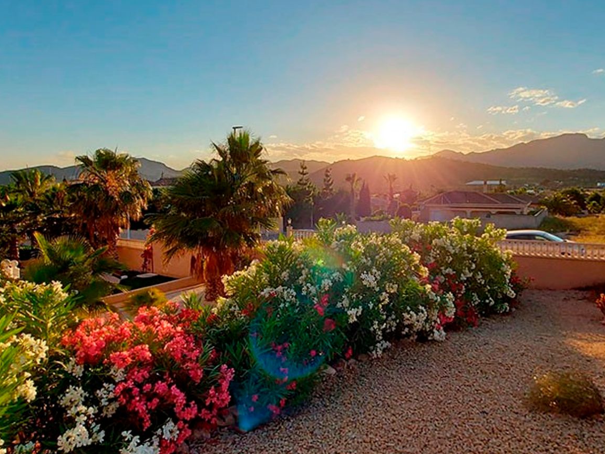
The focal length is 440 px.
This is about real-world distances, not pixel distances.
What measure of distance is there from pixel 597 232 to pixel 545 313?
15598 millimetres

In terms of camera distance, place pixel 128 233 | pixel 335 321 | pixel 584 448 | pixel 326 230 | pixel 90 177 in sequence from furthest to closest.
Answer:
pixel 128 233 → pixel 90 177 → pixel 326 230 → pixel 335 321 → pixel 584 448

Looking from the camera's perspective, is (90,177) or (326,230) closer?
(326,230)

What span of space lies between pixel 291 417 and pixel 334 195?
50588 millimetres

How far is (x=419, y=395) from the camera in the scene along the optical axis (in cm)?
438

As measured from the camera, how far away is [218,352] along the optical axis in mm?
4377

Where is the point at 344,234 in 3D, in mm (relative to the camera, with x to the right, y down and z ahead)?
(641, 103, 6335)

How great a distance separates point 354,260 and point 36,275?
4.20 meters

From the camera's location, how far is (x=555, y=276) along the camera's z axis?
1036cm

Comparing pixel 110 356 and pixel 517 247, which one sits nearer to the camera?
pixel 110 356

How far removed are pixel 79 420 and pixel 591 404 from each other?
4.00 metres

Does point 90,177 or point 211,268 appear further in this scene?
point 90,177

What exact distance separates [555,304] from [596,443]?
642 cm

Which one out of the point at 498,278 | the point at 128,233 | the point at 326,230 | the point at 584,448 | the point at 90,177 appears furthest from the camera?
the point at 128,233

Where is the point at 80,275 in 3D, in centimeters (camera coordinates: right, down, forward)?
(-299, 66, 653)

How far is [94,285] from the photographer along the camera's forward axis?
21.4ft

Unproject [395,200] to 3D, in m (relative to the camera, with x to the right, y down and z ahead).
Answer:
(11.99, -3.31, 54.16)

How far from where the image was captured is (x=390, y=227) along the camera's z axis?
8213 mm

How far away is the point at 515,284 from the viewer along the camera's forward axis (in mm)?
8995

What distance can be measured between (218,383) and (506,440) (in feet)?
8.01

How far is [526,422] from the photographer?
3.69 meters

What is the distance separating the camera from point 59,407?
10.9 feet

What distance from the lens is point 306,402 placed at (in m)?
4.44
